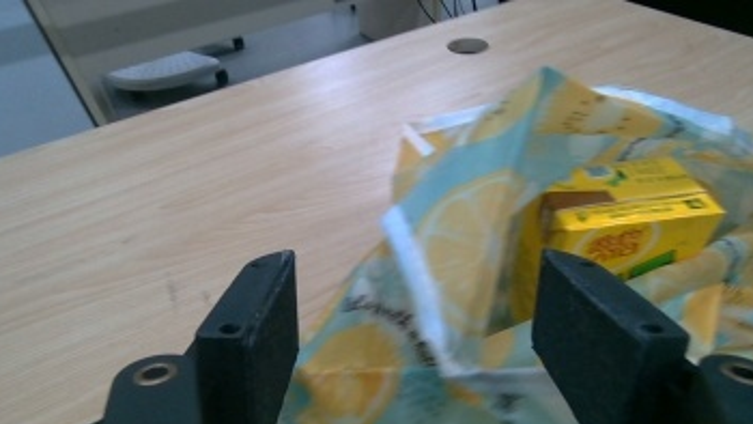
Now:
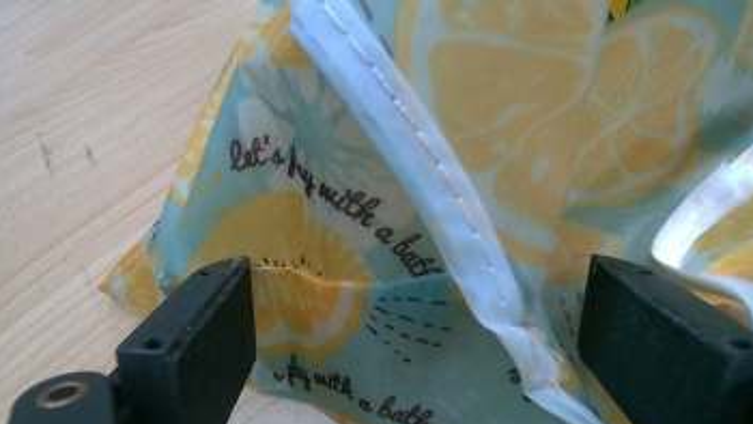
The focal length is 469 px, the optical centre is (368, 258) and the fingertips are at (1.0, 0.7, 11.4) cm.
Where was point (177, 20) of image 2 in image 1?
[280, 208]
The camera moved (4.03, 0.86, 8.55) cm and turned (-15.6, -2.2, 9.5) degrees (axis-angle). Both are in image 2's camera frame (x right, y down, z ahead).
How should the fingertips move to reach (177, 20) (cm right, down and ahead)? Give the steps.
Same point in image 1: (280, 208)
Lens distortion: small
With the camera's turn undone = (280, 208) rotated by (15.6, 2.2, -9.5) degrees = (275, 88)
Parallax in x = 275 - 177 = 98 px
Pixels from centre = 275 - 368 = -93 px
Depth = (focal length × move right - pixels from centre × move ahead) / parallax = (469 × 4.03 - (-93) × 8.55) / 98 = (1890.07 - (-795.15)) / 98 = 2685.22 / 98 = 27.4 cm
Right of the camera ≈ -11.2 cm
Down from the camera ≈ -14.1 cm
Offset = (right, down, depth) - fingertips = (-11.2, -14.1, 27.4) - (1.0, 0.7, 11.4) = (-12.2, -14.8, 16.0) cm
If I closed now, would that point be between the fingertips? no
